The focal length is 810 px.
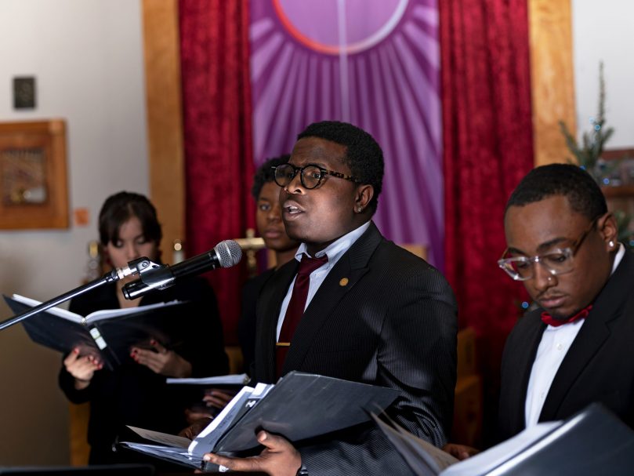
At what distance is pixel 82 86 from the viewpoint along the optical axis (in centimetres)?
535

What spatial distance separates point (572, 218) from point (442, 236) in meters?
3.45

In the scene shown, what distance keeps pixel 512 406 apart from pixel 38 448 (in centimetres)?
395

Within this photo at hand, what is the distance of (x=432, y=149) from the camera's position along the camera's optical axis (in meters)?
5.20

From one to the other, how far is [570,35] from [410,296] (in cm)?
355

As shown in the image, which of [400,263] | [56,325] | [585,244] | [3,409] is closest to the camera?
[585,244]

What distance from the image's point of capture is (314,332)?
2.11m

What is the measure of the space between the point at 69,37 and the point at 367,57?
1.98 m

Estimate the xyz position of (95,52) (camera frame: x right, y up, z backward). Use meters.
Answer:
(-1.47, 1.23, -5.34)

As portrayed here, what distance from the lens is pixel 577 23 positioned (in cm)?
507

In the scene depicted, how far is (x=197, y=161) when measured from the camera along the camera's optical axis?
17.3ft

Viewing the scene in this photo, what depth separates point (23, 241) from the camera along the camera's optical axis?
5.37 metres

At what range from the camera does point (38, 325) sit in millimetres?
2736

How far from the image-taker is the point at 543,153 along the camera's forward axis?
504cm

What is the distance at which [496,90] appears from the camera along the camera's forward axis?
5.07 m

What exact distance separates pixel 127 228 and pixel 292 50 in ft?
8.12

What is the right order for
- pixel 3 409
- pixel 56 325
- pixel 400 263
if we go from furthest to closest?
pixel 3 409 > pixel 56 325 > pixel 400 263

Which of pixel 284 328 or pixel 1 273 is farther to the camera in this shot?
pixel 1 273

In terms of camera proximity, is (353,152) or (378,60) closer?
(353,152)

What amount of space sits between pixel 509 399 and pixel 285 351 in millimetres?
610

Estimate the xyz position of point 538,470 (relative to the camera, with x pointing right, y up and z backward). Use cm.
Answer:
(36, -38, -131)

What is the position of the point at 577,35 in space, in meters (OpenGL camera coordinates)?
(1.64, 1.27, -5.07)

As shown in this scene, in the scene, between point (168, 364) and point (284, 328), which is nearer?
point (284, 328)
